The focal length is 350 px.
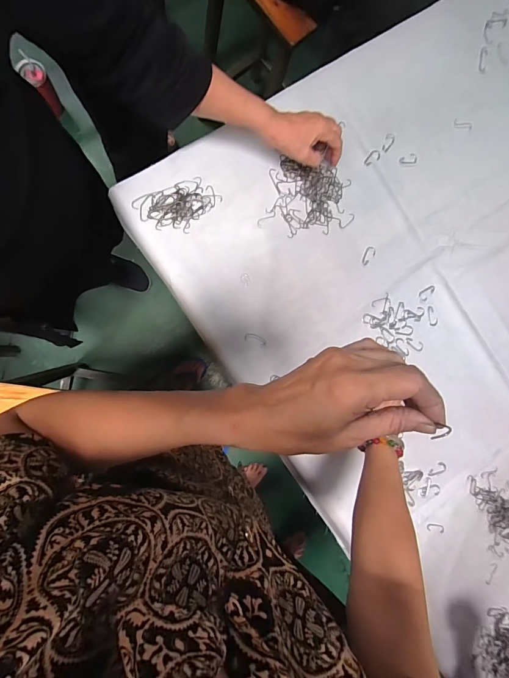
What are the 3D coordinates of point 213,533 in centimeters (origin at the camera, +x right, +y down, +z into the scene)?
(-3.1, 14.8, 26.6)

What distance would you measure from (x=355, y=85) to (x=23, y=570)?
0.774m

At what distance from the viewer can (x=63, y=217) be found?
55.8 cm

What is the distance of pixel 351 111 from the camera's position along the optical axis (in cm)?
61.9

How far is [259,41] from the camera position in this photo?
3.923 ft

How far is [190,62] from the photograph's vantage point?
42.1 cm

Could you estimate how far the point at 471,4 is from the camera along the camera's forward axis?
0.637 m

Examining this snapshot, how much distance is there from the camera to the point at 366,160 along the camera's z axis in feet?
2.043

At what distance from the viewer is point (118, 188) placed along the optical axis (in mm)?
556

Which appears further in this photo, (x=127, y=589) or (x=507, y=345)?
(x=507, y=345)

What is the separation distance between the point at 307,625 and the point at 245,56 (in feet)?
5.157

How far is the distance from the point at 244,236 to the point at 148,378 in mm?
919

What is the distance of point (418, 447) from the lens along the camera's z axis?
63.2 centimetres

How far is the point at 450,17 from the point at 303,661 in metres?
0.945

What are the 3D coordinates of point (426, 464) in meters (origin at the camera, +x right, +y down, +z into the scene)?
(0.314, 0.228, 0.635)

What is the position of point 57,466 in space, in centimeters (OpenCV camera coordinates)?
(-13.2, 8.5, 23.4)

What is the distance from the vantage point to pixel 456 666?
0.627m

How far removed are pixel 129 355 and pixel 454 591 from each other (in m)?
1.162

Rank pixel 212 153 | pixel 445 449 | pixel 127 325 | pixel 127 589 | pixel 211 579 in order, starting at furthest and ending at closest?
1. pixel 127 325
2. pixel 445 449
3. pixel 212 153
4. pixel 211 579
5. pixel 127 589

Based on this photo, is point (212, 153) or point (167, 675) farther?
point (212, 153)

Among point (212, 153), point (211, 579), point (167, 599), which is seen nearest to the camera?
point (167, 599)

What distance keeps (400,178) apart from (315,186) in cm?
16.2

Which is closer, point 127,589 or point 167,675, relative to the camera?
point 167,675
